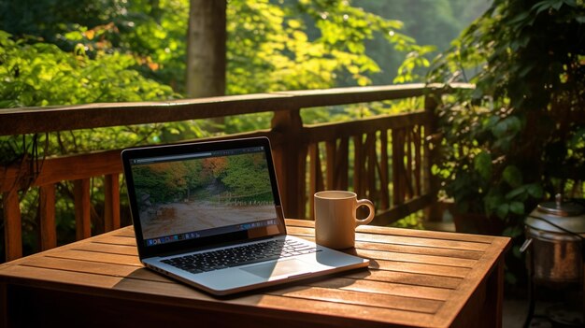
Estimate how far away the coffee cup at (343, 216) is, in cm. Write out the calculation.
Edge pixels: (313, 213), (375, 213)
Physical span ≈ 14.2 cm
Span in pixels = 375 - 313 = 62 px
Focal length ≈ 770 px
Distance from the camera = focal length * physical span / span in pixels = 770 * 14.2 / 62 = 176.4 cm
